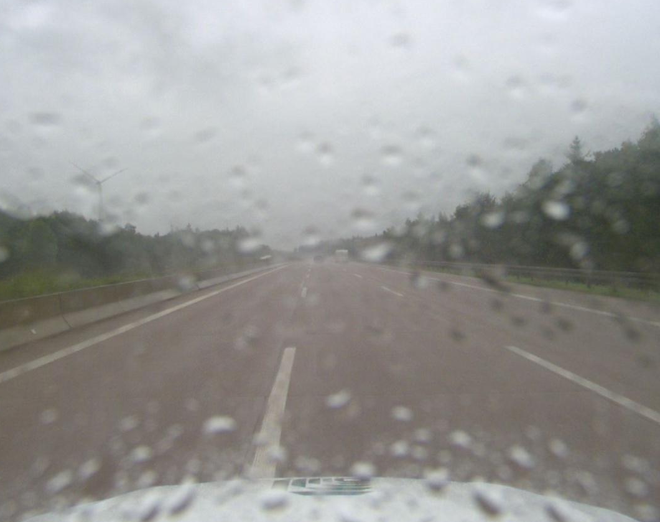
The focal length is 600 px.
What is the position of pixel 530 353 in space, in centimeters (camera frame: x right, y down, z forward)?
(293, 133, 904)

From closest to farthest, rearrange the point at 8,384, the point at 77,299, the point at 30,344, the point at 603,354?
1. the point at 8,384
2. the point at 603,354
3. the point at 30,344
4. the point at 77,299

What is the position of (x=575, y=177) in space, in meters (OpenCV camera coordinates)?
(23.98, -8.14, 59.88)

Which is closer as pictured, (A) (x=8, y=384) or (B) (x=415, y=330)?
(A) (x=8, y=384)

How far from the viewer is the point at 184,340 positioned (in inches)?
424

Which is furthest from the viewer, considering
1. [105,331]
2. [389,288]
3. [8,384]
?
[389,288]

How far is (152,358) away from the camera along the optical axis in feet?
30.1

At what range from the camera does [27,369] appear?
805 cm

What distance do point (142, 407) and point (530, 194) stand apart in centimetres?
6505

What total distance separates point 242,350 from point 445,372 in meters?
3.49

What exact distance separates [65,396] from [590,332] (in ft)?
29.2

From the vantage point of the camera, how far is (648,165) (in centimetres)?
4992

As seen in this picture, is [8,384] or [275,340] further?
[275,340]

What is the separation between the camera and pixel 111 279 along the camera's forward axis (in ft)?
52.4

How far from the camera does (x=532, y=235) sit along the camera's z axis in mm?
64904

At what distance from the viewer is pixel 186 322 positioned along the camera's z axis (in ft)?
44.6

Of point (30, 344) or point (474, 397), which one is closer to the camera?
point (474, 397)

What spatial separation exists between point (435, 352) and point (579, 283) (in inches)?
691

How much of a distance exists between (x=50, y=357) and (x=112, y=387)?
2829 mm

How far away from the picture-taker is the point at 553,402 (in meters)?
6.09

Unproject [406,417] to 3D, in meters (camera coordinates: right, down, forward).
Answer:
(0.70, 1.44, 5.69)

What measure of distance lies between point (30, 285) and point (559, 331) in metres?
10.3

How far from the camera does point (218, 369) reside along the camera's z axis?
7941 millimetres
